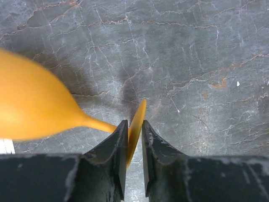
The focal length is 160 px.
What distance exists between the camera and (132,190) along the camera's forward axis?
219mm

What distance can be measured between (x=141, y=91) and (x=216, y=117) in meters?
0.10

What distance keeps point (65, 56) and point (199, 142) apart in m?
0.19

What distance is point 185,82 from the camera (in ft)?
0.61

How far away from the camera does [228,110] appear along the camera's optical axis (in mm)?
191

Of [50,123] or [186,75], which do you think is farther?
[186,75]

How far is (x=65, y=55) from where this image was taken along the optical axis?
18.3 centimetres

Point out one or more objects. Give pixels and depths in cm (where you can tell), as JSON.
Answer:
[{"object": "orange wine glass", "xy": [37, 109]}, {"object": "grey marbled bench", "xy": [189, 50], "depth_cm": 17.7}]

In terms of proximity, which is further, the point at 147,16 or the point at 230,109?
the point at 230,109

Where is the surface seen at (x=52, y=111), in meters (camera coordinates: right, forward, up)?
(-0.068, 0.131, -0.008)

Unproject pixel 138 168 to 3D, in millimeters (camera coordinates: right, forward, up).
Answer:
(2, 212, -88)

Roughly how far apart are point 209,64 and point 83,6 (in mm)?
148

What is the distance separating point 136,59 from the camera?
182 mm

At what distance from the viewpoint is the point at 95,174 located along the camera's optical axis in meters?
0.03

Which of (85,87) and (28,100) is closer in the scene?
(28,100)

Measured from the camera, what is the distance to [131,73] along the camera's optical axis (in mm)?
185

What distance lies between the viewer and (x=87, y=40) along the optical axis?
0.18 m
